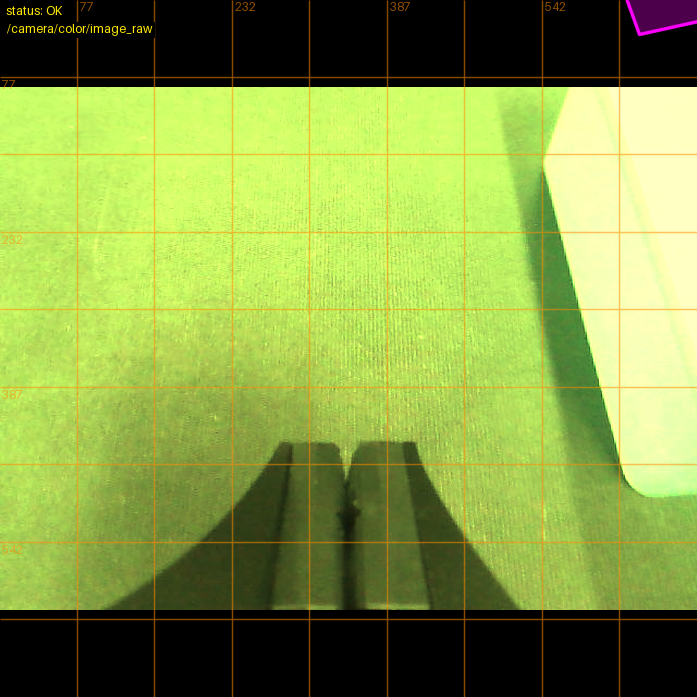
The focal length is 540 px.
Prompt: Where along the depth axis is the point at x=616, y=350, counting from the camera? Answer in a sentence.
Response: The range from the camera to the point at x=616, y=350 is 279 mm.

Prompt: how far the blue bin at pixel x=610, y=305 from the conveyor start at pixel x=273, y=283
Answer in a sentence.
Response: The conveyor start at pixel x=273, y=283 lies at a distance from the blue bin at pixel x=610, y=305 of about 189 mm.

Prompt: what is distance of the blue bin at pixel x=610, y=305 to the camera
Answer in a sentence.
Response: The distance between the lens and the blue bin at pixel x=610, y=305 is 283 mm.

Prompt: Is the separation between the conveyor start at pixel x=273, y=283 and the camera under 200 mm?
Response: Nope.

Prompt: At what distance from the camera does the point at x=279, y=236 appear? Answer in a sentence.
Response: Relative to the camera, the point at x=279, y=236 sits at a depth of 345 mm.

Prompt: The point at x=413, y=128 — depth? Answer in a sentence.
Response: In this image, the depth of the point at x=413, y=128 is roughly 382 mm.

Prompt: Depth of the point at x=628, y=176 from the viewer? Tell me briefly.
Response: The point at x=628, y=176 sits 255 mm from the camera.

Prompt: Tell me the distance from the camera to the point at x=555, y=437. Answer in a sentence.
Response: From the lens, the point at x=555, y=437 is about 290 mm away.

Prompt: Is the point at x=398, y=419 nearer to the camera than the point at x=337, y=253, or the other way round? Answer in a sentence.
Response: Of the point at x=337, y=253 and the point at x=398, y=419, the camera is closer to the point at x=398, y=419.

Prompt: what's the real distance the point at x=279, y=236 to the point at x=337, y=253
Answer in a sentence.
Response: The real-world distance between the point at x=279, y=236 and the point at x=337, y=253 is approximately 39 mm.

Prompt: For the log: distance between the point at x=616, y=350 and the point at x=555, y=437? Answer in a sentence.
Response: Measured point to point, the point at x=616, y=350 and the point at x=555, y=437 are 55 mm apart.

